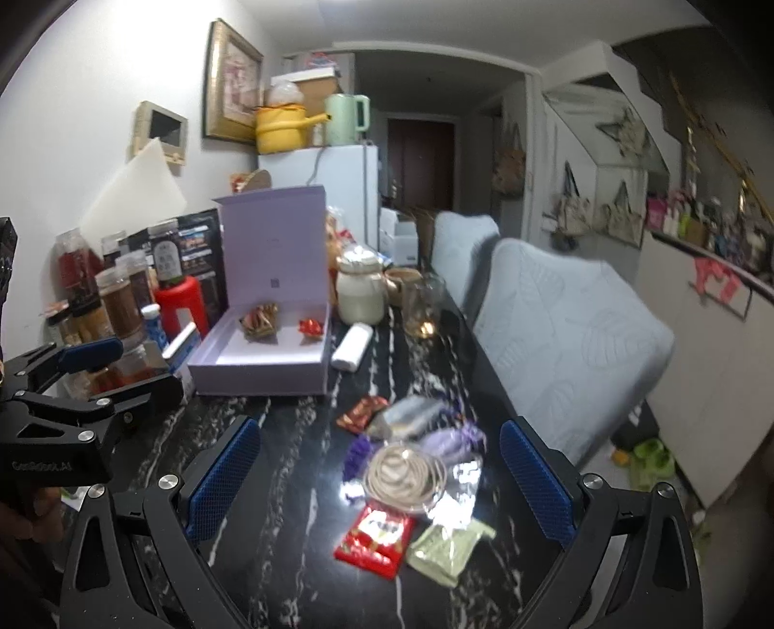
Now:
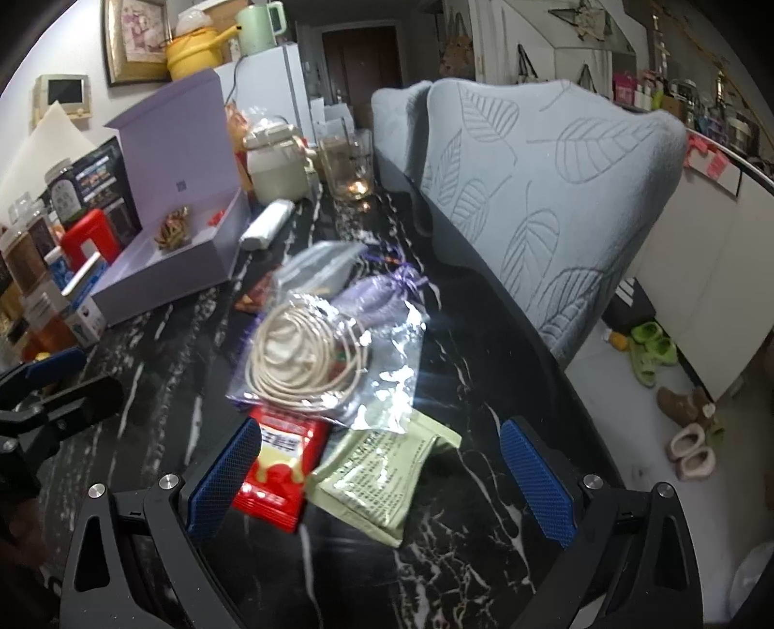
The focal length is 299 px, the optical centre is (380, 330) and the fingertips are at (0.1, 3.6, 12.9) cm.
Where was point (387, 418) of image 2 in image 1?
[455, 520]
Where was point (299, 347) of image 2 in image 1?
[406, 474]
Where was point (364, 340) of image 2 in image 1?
[445, 474]
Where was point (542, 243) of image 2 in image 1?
[560, 407]
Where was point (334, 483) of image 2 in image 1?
[422, 553]
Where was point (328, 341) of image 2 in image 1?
[425, 473]
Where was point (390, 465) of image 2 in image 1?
[455, 545]
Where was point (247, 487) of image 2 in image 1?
[362, 553]
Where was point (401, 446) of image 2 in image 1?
[462, 536]
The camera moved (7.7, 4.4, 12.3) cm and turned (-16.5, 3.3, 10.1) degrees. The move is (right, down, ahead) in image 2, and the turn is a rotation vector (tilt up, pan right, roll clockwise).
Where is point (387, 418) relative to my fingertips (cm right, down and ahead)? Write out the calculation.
In image 1: (455, 520)
Lens distortion: too large to triangulate
Depth ~ 15.7 cm
Right of the camera ~ 0.3 cm
Down from the camera ~ 4.8 cm
Offset = (right, down, depth) - fingertips = (0.3, 4.8, 15.7) - (0.1, 3.6, 12.9) = (0.2, 1.2, 2.8) cm
Between the fingers? no
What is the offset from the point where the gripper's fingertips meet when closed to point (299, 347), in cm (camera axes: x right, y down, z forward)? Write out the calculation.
In image 1: (406, 474)
Lens distortion: too large to triangulate
Depth ~ 18.2 cm
Right of the camera ~ -5.1 cm
Down from the camera ~ 1.1 cm
Offset = (right, down, depth) - fingertips = (-5.1, 1.1, 18.2) - (0.1, 3.6, 12.9) = (-5.2, -2.5, 5.3) cm
Between the fingers? no
